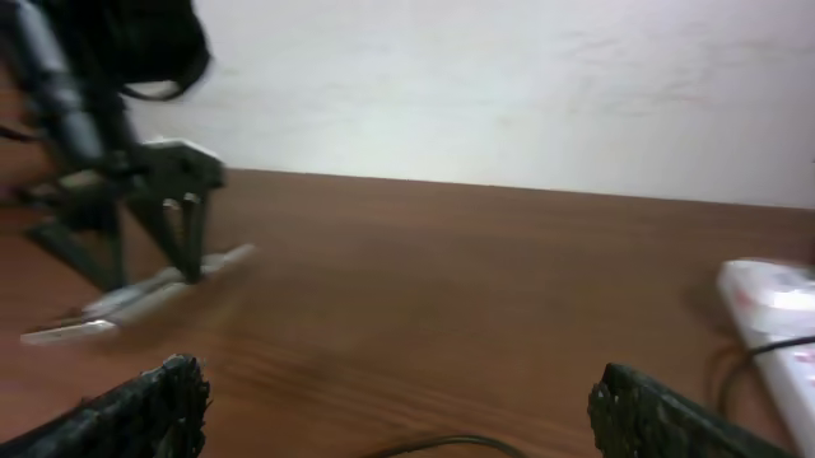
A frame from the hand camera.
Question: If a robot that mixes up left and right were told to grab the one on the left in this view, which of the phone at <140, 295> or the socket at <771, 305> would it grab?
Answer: the socket

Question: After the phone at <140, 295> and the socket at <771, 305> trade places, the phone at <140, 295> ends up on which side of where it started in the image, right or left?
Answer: right

